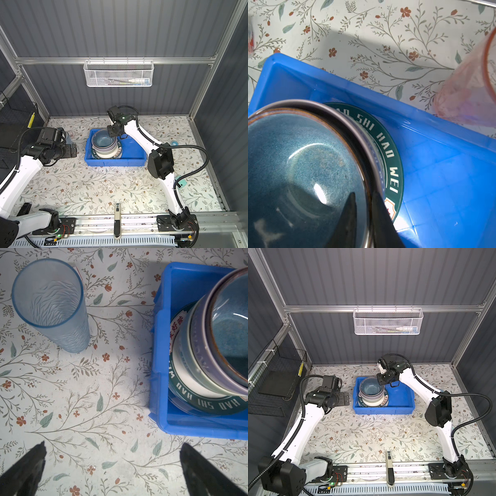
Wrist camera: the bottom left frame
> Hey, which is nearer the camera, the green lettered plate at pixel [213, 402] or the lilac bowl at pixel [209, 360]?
The lilac bowl.
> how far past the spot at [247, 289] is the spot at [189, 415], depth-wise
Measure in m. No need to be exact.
~0.08 m.
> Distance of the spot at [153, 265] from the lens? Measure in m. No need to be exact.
~0.33 m.
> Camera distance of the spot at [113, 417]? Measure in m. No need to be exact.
~0.28 m.
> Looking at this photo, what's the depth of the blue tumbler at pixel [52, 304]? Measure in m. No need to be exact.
~0.22 m.
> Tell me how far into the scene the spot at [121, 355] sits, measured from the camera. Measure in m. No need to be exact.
~0.30 m.
